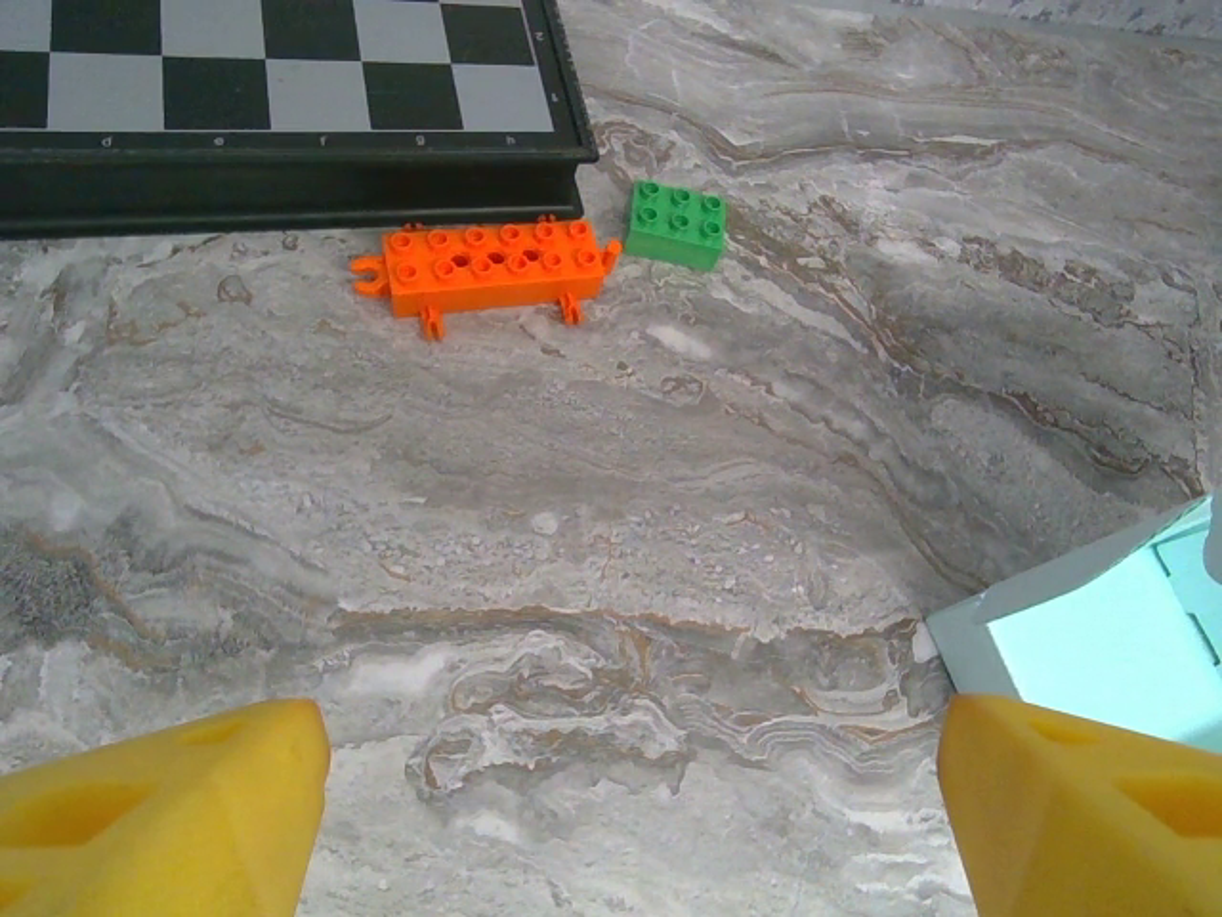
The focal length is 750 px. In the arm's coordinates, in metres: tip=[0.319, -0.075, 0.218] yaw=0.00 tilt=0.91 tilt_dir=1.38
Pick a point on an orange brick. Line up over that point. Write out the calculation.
Orange brick: at (489, 268)
Going straight down, the gripper lands at: (502, 790)
Offset right in the picture ≈ -0.023 m
Offset up in the picture ≈ 0.211 m
Picture right, in the arm's axes = (cos(yaw), sin(yaw)) = (cos(0.00), sin(0.00)) = (1.000, 0.000)
Picture up, in the arm's axes = (-sin(yaw), cos(yaw)) = (0.000, 1.000)
Move = offset right * picture right + offset up * picture up = -0.023 * (1.000, 0.000) + 0.211 * (0.000, 1.000) = (-0.023, 0.211) m
Goal = tip + move = (0.319, -0.075) + (-0.023, 0.211) = (0.296, 0.136) m
Distance to move = sqrt((-0.023)^2 + 0.211^2) = 0.212 m
Lined up to begin with (within 0.02 m)? 0.212 >= 0.02, so no
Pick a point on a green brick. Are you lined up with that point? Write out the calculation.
Green brick: at (676, 220)
Going straight down, the gripper lands at: (502, 790)
Offset right in the picture ≈ 0.065 m
Offset up in the picture ≈ 0.257 m
Picture right, in the arm's axes = (cos(yaw), sin(yaw)) = (cos(0.00), sin(0.00)) = (1.000, 0.000)
Picture up, in the arm's axes = (-sin(yaw), cos(yaw)) = (0.000, 1.000)
Move = offset right * picture right + offset up * picture up = 0.065 * (1.000, 0.000) + 0.257 * (0.000, 1.000) = (0.065, 0.257) m
Goal = tip + move = (0.319, -0.075) + (0.065, 0.257) = (0.384, 0.182) m
Distance to move = sqrt(0.065^2 + 0.257^2) = 0.265 m
Lined up (within 0.02 m)? 0.265 >= 0.02, so no
